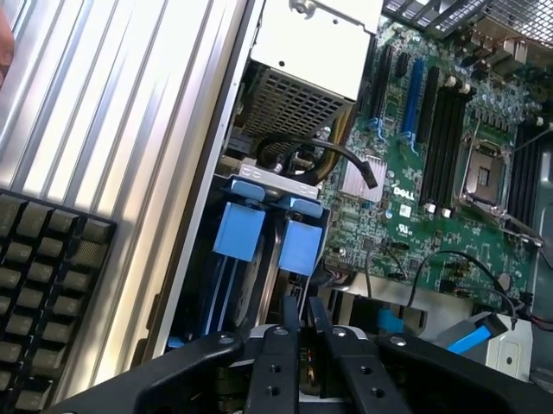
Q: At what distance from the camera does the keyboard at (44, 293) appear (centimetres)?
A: 24.7 cm
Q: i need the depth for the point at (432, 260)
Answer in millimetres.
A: 361 mm
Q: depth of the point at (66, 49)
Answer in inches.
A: 11.8 in
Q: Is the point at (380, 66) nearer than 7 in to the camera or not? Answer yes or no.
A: no
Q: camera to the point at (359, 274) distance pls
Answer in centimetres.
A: 34.4 cm
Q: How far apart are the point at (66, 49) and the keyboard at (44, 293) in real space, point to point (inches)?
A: 8.3 in
